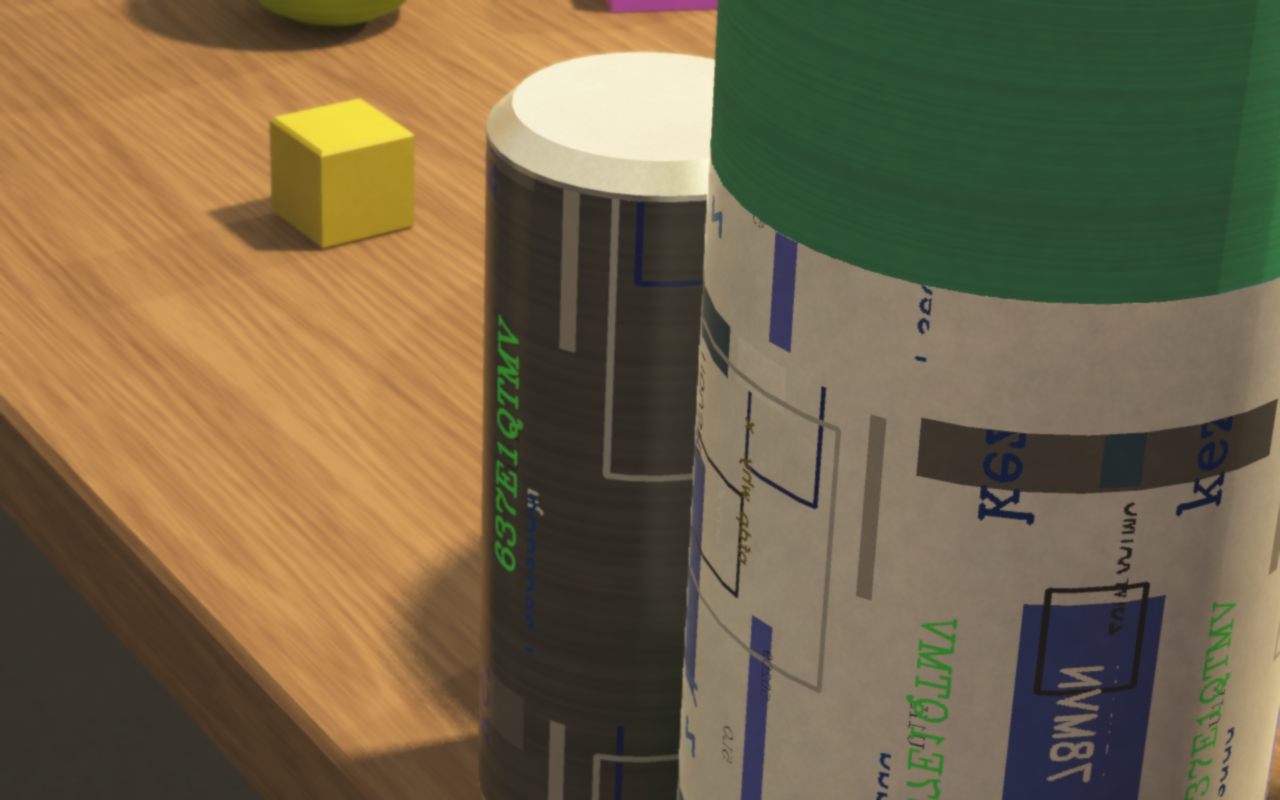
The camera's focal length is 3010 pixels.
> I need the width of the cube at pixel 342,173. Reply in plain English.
0.036 metres, roughly.
